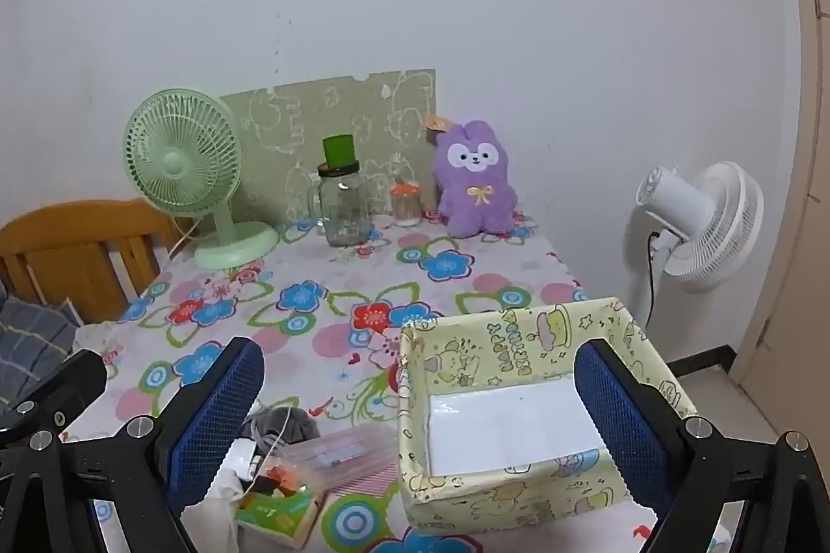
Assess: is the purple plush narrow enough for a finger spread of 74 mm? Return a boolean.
False

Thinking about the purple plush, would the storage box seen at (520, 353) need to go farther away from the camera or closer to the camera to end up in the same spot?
farther

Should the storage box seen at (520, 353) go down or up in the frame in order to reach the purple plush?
up

